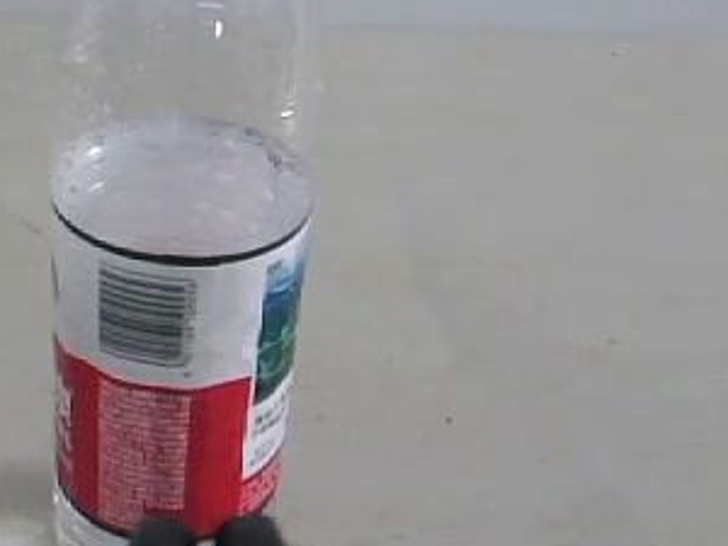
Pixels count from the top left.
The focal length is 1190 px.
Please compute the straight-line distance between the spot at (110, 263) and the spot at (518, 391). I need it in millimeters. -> 215mm
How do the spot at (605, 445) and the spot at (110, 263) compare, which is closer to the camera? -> the spot at (110, 263)
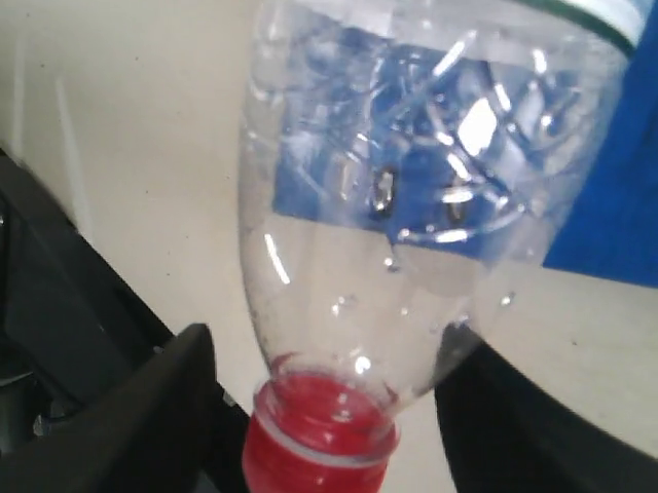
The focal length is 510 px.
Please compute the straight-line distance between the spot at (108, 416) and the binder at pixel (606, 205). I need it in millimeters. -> 97mm
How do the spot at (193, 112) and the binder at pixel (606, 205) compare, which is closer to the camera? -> the binder at pixel (606, 205)
